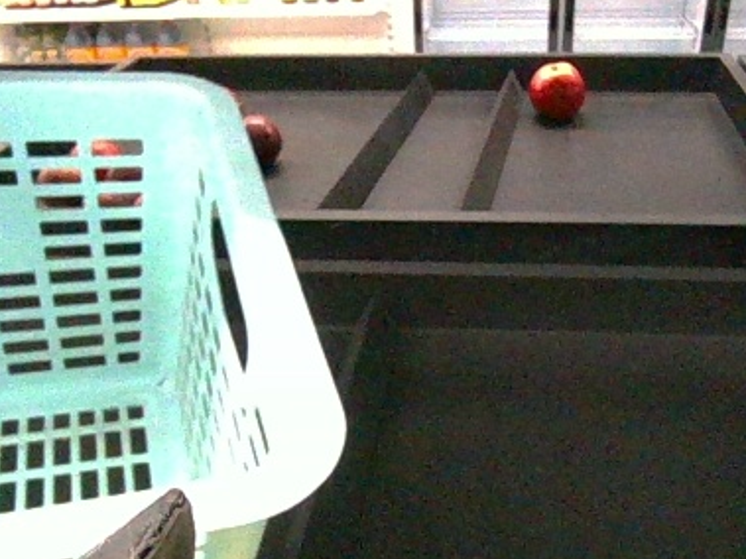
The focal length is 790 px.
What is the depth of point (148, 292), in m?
0.458
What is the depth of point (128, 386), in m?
0.493
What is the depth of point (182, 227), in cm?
43.2
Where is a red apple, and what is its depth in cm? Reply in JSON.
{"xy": [559, 89], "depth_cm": 132.2}
